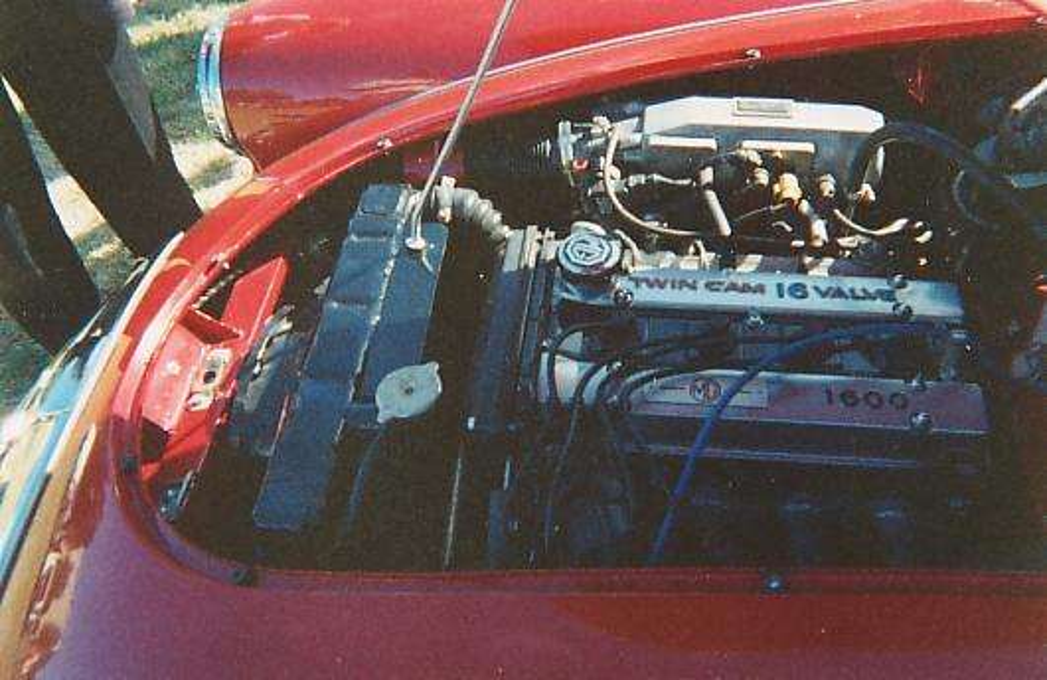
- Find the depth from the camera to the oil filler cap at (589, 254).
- That's 1.56 m.
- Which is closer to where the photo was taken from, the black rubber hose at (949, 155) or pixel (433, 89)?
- The black rubber hose at (949, 155) is nearer the lens.
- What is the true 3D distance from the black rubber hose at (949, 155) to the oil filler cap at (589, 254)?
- Around 0.41 m, point to point.
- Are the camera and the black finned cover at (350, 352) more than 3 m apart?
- Nope
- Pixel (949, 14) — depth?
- Pixel (949, 14) sits about 1.77 m away.
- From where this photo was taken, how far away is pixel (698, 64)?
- It's about 1.78 m away.
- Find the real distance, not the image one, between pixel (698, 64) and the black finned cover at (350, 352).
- It's about 0.63 m.
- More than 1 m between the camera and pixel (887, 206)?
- Yep
